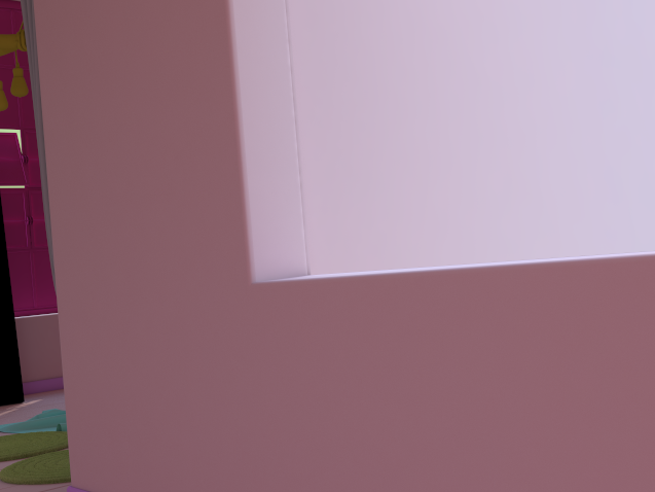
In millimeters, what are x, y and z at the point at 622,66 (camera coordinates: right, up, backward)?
(1482, 901, -4539)

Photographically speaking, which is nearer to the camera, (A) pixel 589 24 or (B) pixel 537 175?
(B) pixel 537 175

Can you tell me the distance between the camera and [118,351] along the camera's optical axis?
3.54 m

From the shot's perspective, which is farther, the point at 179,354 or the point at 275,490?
the point at 179,354

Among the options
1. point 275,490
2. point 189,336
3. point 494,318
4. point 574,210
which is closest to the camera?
point 494,318

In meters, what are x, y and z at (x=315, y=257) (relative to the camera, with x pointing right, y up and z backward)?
(-0.04, -0.04, -3.14)

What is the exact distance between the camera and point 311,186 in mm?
3153

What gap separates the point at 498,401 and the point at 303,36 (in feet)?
5.20

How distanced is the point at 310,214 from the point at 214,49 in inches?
25.0

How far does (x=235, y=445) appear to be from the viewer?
117 inches

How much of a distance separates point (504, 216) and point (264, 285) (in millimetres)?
1413

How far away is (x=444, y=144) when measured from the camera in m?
3.62

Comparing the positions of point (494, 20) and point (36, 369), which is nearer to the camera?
point (494, 20)

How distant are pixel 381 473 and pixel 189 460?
3.20 feet

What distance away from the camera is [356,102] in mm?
3321

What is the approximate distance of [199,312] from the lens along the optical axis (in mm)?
3095

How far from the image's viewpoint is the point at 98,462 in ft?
12.2

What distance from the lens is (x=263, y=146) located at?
2937 mm

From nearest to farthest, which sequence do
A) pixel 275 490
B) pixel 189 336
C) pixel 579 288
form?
pixel 579 288
pixel 275 490
pixel 189 336

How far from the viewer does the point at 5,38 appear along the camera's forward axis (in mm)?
5341

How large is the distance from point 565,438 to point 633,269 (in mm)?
421

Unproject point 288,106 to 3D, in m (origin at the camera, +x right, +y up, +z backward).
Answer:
(-0.13, 0.46, -3.02)

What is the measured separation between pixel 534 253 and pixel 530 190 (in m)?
0.28
